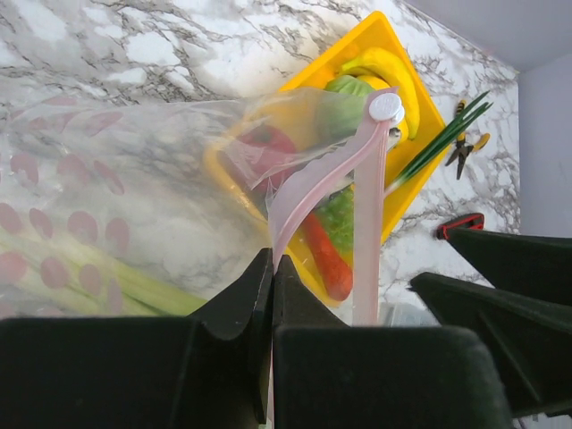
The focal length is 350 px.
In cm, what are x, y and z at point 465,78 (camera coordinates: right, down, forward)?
(37.4, -29.7, 73.3)

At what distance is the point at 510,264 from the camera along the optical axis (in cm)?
22.6

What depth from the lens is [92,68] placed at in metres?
0.36

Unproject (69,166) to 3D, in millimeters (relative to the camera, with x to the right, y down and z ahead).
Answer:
(-218, -52, 345)

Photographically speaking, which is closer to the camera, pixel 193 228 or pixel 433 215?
pixel 193 228

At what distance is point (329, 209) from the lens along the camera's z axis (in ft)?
1.56

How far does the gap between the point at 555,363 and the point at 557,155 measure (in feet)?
2.73

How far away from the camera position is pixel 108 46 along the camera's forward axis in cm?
37.3

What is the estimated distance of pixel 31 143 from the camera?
13.03 inches

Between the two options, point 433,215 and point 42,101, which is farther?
point 433,215

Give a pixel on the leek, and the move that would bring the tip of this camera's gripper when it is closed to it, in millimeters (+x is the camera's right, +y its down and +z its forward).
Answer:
[125,287], offset (-158, 50, 202)

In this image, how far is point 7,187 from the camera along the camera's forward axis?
1.040 ft

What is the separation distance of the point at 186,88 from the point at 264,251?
1.112 ft

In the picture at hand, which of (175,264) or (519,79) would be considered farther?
(519,79)

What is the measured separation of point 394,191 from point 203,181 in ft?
0.99

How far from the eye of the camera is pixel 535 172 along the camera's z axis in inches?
32.44

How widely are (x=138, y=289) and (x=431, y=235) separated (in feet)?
1.65

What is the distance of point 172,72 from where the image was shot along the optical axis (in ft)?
1.34
